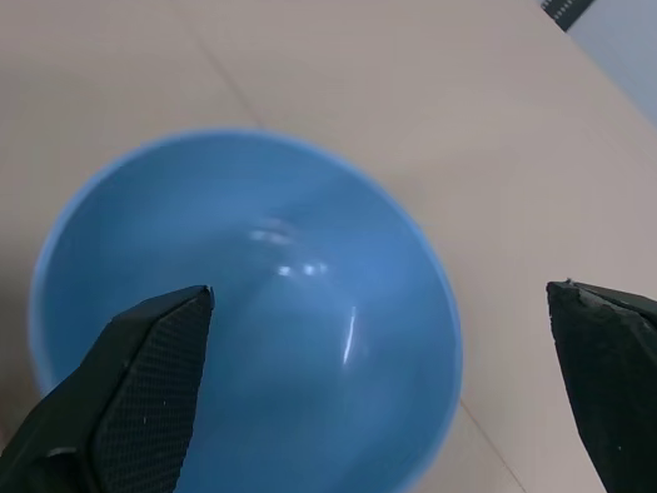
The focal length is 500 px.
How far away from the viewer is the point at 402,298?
8.55 inches

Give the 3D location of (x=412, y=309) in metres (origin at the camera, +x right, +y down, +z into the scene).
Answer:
(0.037, 0.028, 0.215)

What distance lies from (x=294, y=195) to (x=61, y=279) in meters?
0.097

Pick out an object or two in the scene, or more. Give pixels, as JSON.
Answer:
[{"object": "blue bowl", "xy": [253, 333]}]

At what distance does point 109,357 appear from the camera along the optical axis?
0.224 feet

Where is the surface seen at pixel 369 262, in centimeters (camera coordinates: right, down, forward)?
(1.8, 0.7, 21.9)

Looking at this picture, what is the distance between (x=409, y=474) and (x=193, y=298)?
0.361 ft

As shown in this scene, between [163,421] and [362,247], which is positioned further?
[362,247]

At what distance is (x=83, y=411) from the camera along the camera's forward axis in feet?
0.197

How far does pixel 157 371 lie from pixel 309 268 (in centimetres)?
14.5

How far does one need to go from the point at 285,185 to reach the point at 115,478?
15.4 cm

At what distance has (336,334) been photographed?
0.717 ft

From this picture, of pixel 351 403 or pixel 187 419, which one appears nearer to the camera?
pixel 187 419

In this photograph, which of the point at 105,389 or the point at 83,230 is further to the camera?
the point at 83,230

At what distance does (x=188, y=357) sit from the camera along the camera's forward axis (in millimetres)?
88

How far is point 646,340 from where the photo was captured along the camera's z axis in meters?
0.070

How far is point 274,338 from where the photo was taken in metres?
0.206

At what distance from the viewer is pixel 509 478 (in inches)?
8.43
